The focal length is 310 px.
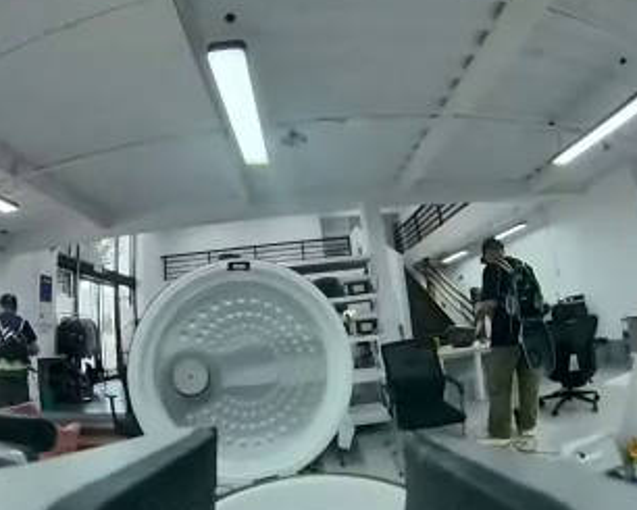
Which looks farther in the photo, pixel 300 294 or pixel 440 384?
pixel 440 384

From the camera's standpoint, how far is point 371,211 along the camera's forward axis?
3914mm

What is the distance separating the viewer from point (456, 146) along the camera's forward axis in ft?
10.651

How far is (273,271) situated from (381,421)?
10.368 feet

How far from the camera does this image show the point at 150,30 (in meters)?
1.470

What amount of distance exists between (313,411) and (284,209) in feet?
11.789

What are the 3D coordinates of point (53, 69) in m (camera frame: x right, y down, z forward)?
(-1.644, -1.212, 1.475)

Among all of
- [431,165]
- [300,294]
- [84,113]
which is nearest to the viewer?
[300,294]

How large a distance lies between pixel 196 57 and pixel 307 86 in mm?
859

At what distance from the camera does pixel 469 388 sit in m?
3.538

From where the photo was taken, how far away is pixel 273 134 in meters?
2.722

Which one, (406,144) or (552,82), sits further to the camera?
(406,144)

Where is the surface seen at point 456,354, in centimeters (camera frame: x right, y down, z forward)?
(147.5, 103.9, 307.3)

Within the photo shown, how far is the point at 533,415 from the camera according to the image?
2.185 metres

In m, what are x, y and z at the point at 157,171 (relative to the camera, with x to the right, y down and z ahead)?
(-1.608, -0.860, 2.924)

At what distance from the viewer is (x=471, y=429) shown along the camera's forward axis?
2.555 m

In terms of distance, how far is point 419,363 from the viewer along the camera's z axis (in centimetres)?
245.0

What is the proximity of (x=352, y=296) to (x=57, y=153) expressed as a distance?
10.406 ft

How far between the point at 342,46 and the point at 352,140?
1.153m

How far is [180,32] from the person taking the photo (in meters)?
1.363

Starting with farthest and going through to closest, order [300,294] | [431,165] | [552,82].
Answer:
[431,165], [552,82], [300,294]

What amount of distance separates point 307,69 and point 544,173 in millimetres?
3752

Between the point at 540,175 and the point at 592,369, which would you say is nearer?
the point at 592,369
